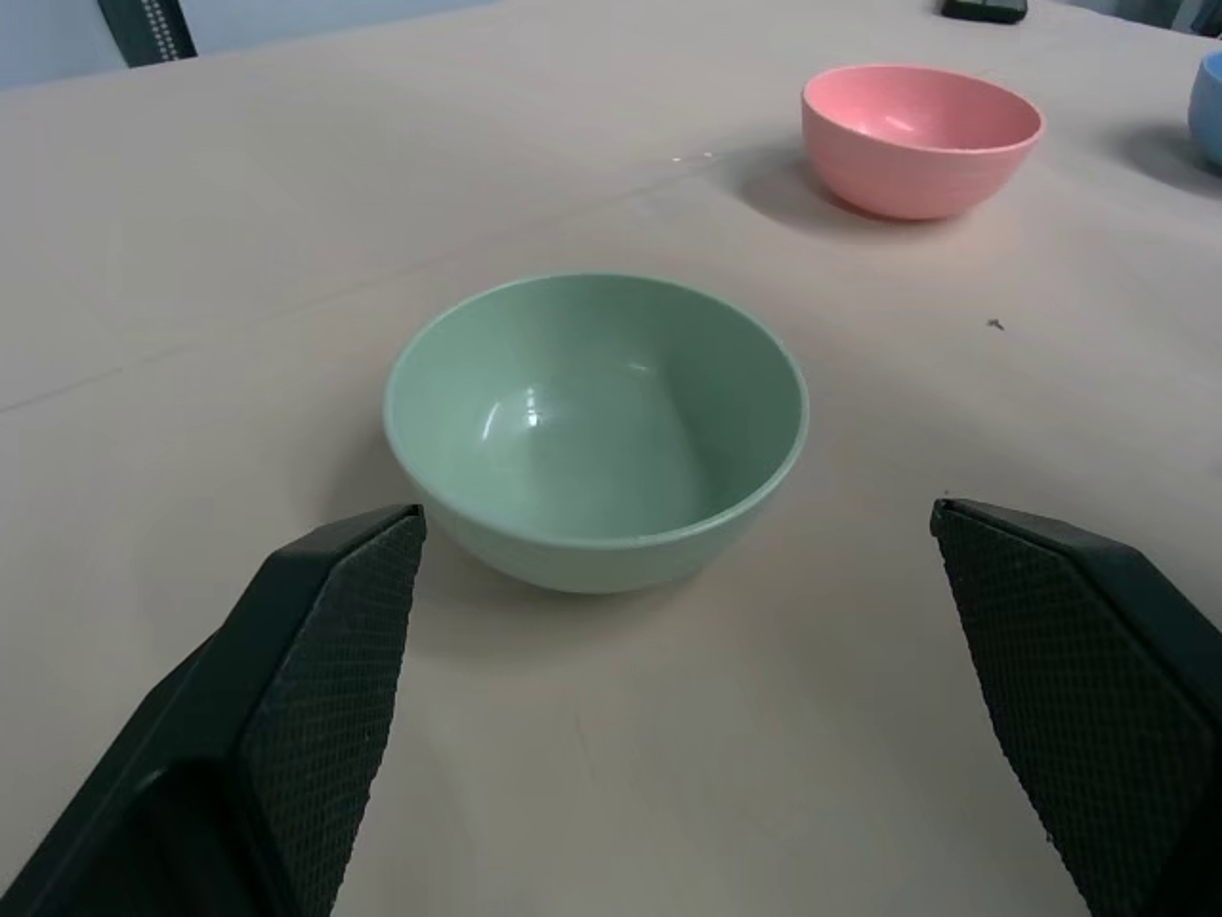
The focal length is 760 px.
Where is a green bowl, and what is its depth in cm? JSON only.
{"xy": [596, 430], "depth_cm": 28.3}
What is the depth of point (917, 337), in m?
0.343
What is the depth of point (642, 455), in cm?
27.6
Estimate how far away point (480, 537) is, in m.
0.203
